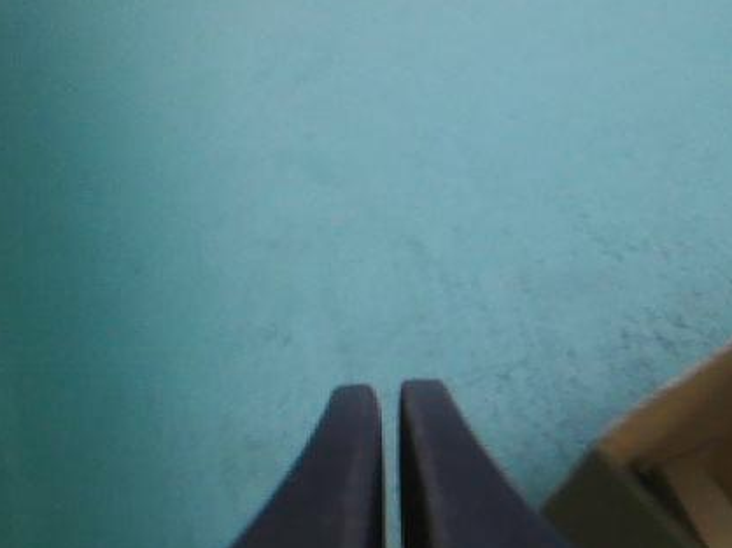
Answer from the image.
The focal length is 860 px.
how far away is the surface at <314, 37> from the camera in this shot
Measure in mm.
478 millimetres
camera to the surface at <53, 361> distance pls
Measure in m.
0.38 metres
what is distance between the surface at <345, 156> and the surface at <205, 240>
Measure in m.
0.09 metres
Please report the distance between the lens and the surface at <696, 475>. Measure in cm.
40 centimetres
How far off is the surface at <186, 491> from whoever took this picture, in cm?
37 centimetres
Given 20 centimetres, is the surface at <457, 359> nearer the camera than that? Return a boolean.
false
